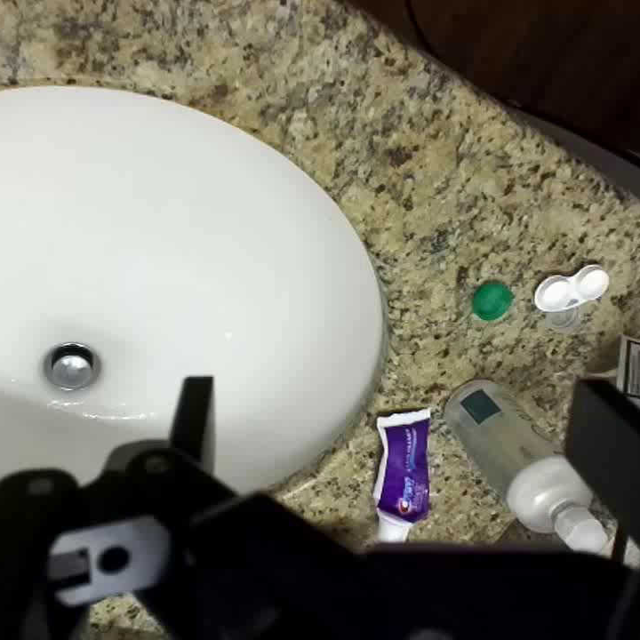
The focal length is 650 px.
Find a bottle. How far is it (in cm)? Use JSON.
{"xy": [533, 478], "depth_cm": 46.2}
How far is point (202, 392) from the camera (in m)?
0.145
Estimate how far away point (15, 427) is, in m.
0.493
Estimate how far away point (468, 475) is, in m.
0.608
